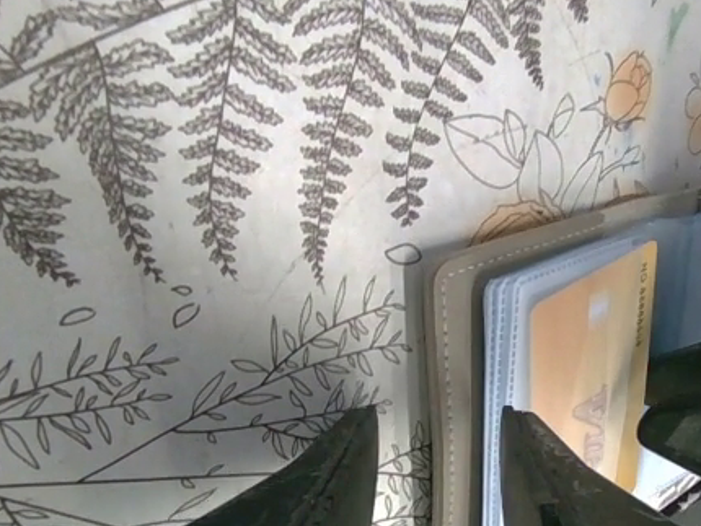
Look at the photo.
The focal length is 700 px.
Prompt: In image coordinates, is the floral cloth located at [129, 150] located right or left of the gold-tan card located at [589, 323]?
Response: Left.

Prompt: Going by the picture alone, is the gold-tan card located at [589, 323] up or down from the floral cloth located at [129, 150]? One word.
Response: Down.

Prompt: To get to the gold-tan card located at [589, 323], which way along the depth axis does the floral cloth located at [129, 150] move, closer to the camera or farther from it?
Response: Farther.

